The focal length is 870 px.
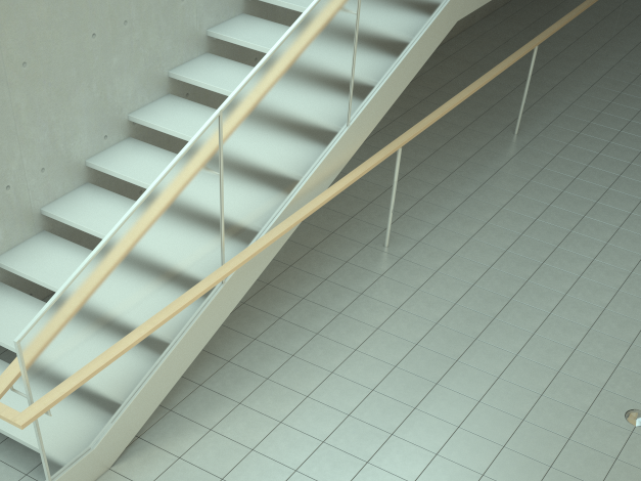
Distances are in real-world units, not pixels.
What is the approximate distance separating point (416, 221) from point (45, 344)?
4236 mm

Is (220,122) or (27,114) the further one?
(27,114)

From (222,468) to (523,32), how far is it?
850cm

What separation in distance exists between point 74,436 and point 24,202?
2045 millimetres

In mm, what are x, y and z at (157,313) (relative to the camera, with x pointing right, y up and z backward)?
(-908, -388, -5017)

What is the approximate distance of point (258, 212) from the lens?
19.2 ft

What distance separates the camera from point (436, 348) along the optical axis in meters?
6.39

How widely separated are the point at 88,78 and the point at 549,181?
4338 mm

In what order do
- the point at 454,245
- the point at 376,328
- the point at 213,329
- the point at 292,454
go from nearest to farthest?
the point at 292,454 < the point at 213,329 < the point at 376,328 < the point at 454,245

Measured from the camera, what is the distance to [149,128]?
23.7ft

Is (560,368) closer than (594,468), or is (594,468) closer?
(594,468)

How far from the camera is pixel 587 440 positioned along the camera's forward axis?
5.61 metres

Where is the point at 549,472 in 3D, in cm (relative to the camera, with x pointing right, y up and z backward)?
(144, -138, -532)

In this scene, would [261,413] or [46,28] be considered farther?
[46,28]

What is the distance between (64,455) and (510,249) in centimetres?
433

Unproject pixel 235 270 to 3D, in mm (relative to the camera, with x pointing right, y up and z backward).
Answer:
(-512, -177, -5508)

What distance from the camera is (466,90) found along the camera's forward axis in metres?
8.07

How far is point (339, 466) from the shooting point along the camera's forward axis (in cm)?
525

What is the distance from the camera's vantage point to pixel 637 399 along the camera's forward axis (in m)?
6.02

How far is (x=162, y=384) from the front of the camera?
5365 mm

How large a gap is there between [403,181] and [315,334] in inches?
100

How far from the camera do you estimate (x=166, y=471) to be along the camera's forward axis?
511 cm

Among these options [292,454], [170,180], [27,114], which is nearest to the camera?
[170,180]
